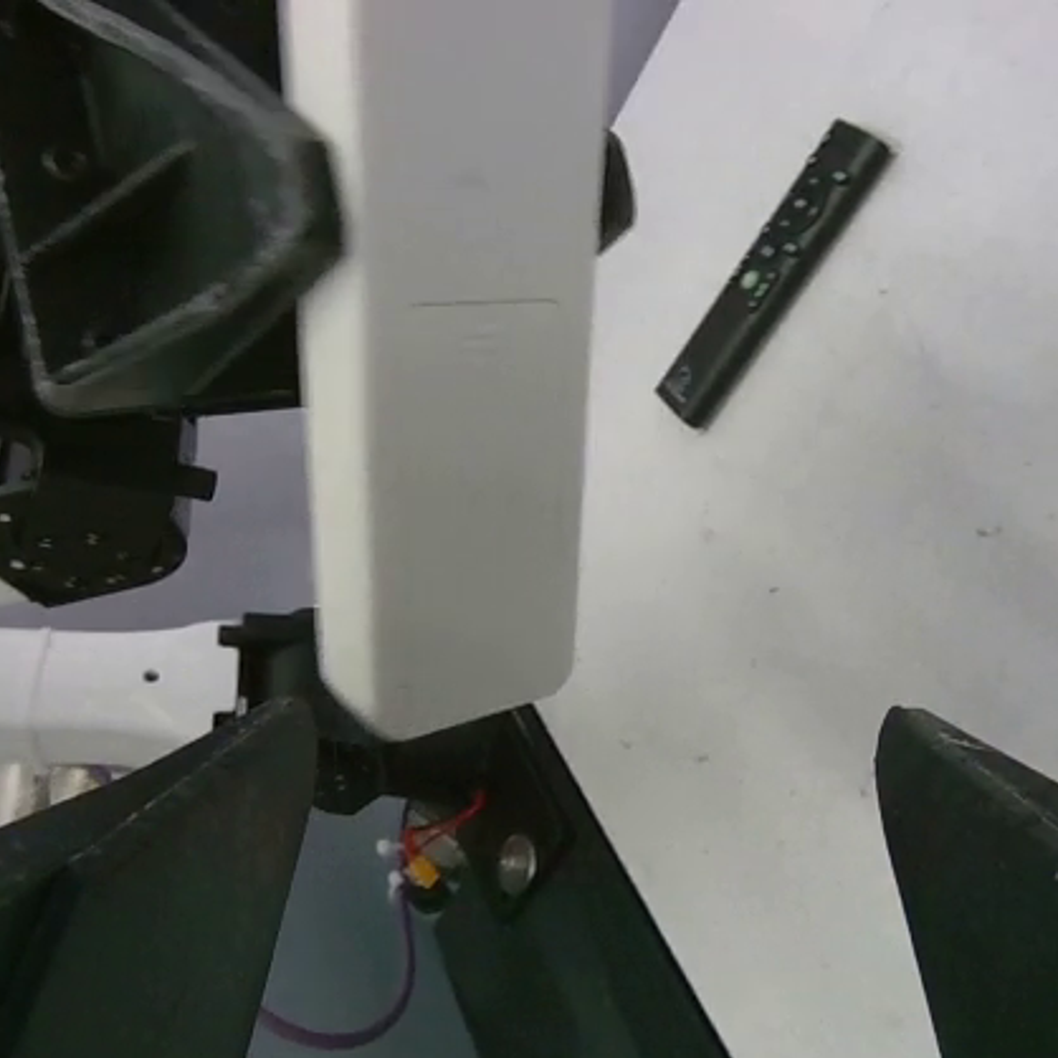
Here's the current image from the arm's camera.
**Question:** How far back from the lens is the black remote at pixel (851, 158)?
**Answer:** 17.2 inches

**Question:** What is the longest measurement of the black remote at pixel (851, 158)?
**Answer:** 5.8 inches

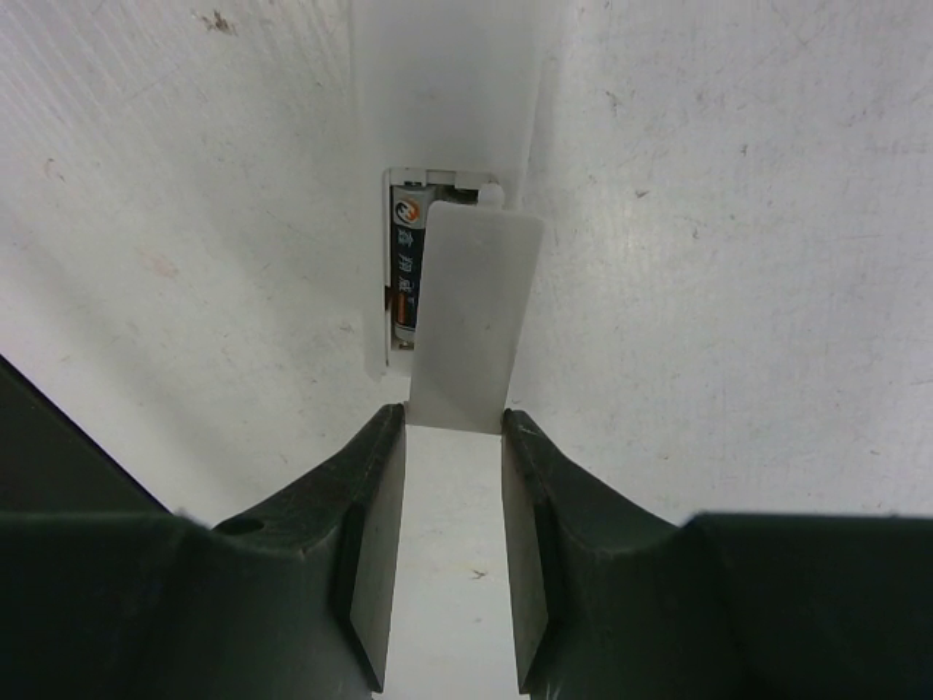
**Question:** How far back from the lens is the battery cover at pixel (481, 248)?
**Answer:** 4.6 inches

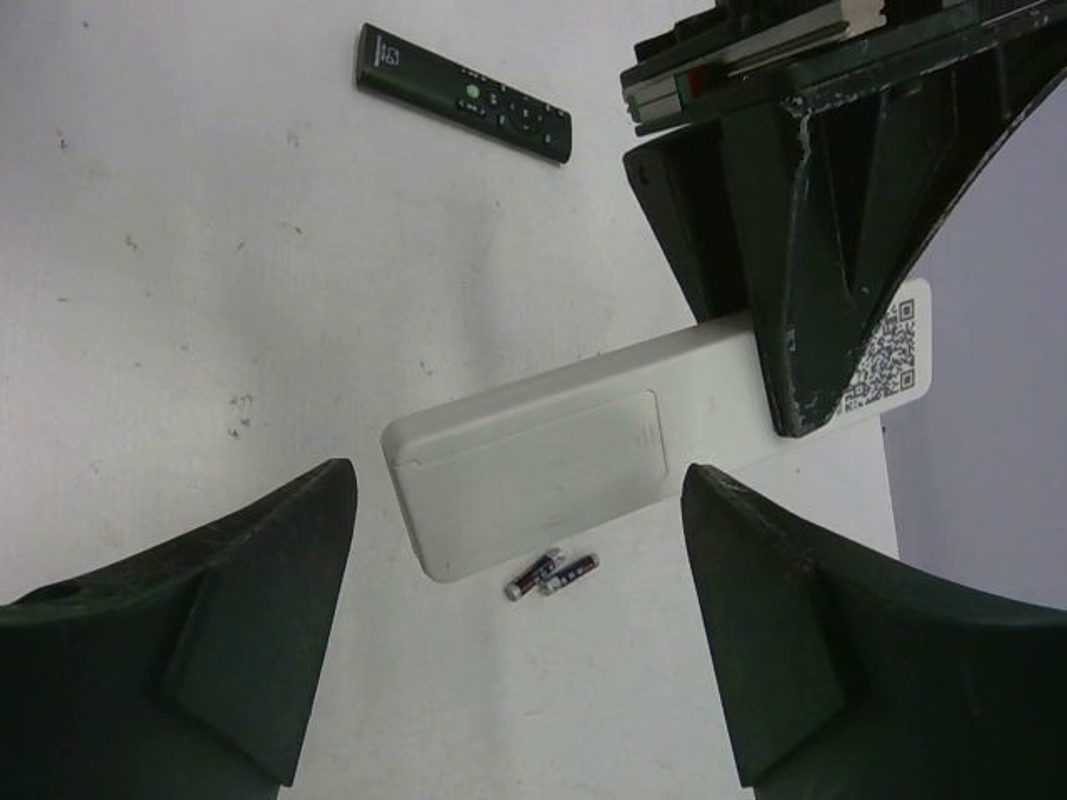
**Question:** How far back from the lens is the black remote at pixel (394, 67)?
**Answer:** 15.2 inches

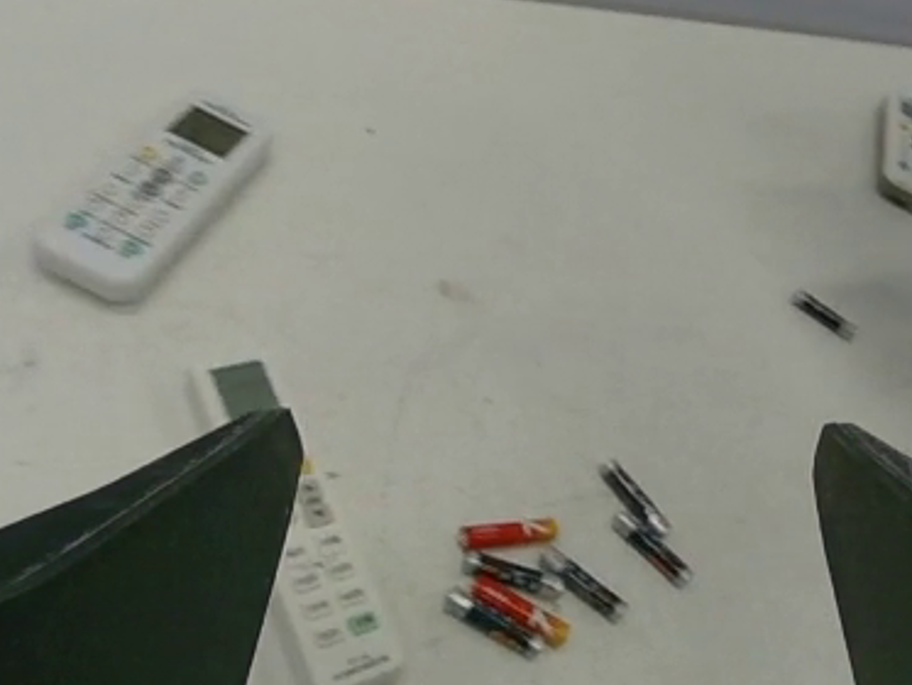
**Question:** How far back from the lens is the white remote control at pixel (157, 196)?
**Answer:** 16.9 inches

